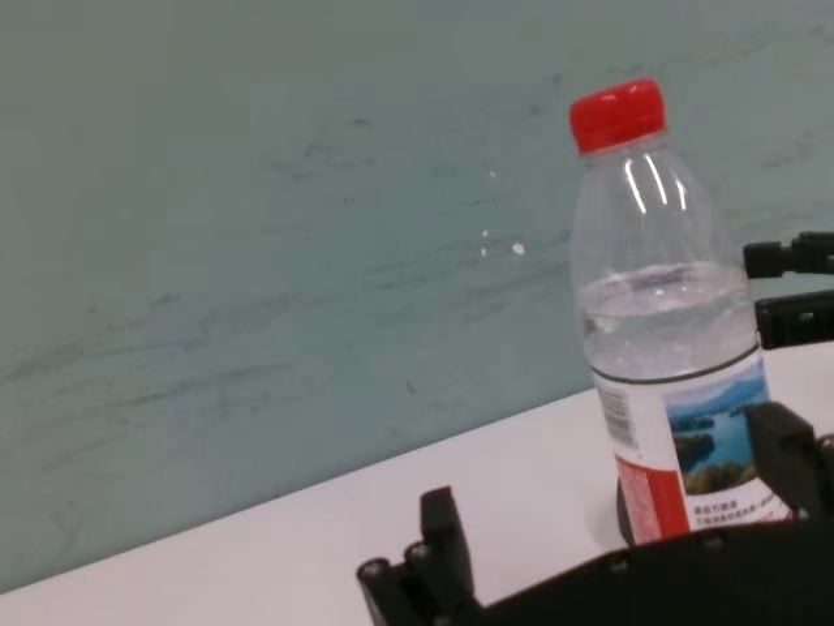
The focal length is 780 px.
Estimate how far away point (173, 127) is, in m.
0.511
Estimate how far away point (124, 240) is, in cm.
51.9
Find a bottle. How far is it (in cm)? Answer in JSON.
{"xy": [665, 307], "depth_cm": 27.5}
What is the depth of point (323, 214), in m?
0.543
